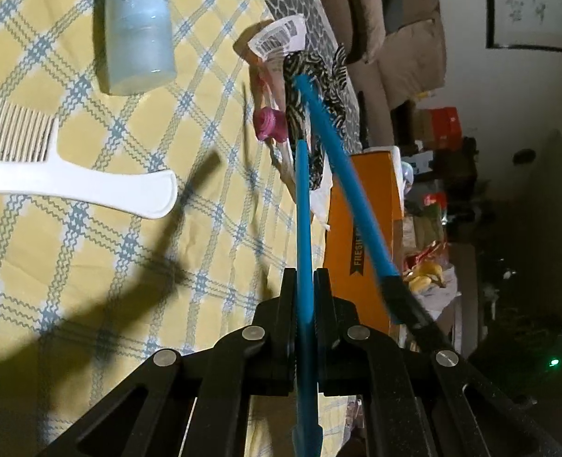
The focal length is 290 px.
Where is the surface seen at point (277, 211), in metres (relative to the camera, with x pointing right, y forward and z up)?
(-0.003, 0.265, 0.016)

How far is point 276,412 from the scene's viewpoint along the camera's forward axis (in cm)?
24.4

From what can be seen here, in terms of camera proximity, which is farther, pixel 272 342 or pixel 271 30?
pixel 271 30

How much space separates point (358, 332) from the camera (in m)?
0.079

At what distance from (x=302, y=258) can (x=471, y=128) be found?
2.917 m

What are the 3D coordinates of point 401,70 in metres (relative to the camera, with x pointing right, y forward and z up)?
(0.736, 1.467, 0.970)

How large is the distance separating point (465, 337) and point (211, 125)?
7.786ft

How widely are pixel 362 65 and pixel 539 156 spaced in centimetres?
286.1

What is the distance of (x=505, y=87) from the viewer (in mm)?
1644

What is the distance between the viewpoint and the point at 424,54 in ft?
4.608

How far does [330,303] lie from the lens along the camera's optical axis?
0.096 meters

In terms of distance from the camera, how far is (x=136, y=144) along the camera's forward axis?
0.126 m

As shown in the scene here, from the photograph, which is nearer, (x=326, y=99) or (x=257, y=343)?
(x=257, y=343)

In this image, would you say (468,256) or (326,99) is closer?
(326,99)

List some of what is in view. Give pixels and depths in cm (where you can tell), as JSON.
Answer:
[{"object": "white comb", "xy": [53, 179]}, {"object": "yellow checked cloth", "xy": [53, 230]}, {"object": "thin blue plastic stick", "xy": [302, 207], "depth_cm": 13.4}]

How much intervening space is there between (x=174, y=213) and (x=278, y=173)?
135 mm

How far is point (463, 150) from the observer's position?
7.535 ft

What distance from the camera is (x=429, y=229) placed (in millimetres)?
854
